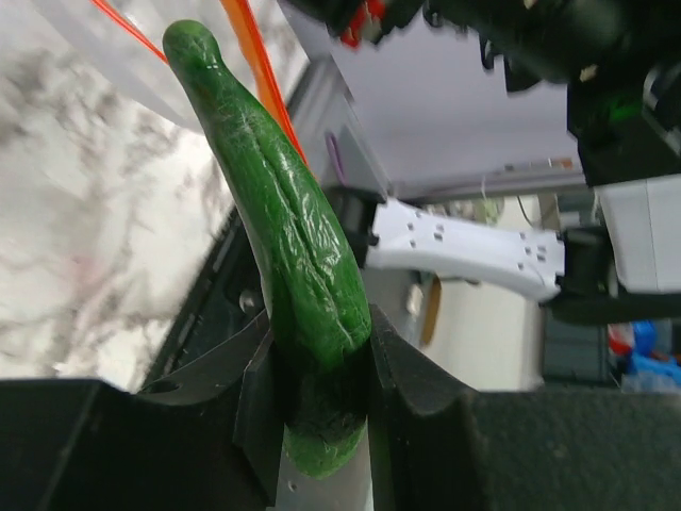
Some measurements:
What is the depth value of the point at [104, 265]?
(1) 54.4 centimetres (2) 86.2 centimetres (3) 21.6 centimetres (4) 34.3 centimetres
(4)

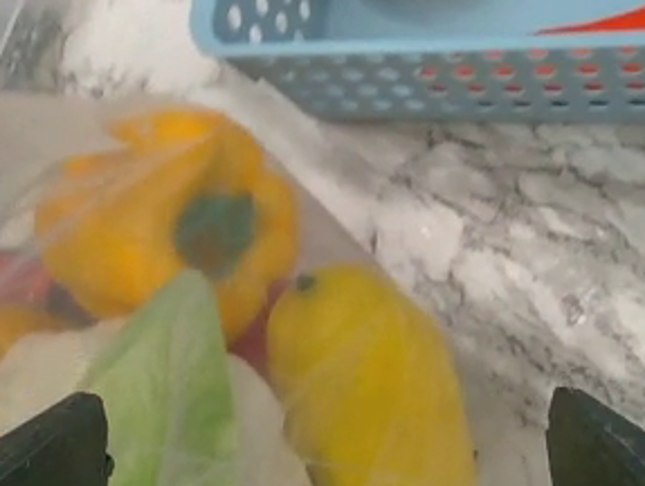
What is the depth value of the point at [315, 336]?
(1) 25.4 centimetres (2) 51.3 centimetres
(1)

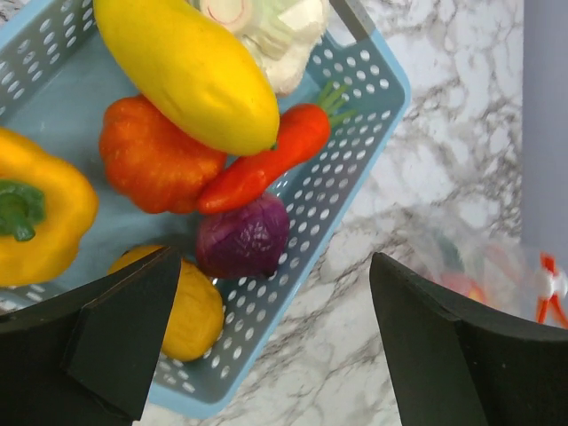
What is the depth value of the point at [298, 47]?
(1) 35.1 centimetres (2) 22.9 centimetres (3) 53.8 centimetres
(2)

